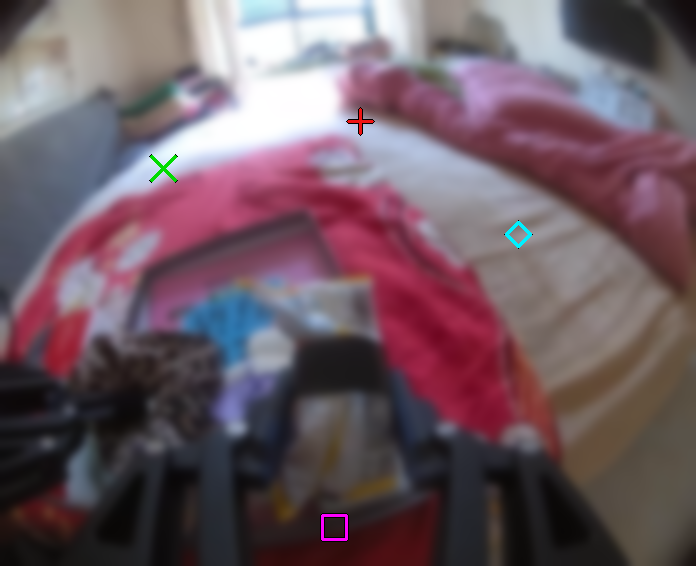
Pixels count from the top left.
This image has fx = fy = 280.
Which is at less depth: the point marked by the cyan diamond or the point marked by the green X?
the point marked by the cyan diamond
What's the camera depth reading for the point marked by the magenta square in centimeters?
~10.6 cm
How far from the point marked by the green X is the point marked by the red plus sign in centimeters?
~67.1 cm
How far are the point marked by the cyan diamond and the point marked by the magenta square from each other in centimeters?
~34.8 cm
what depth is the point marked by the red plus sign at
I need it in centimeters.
~73.5 cm
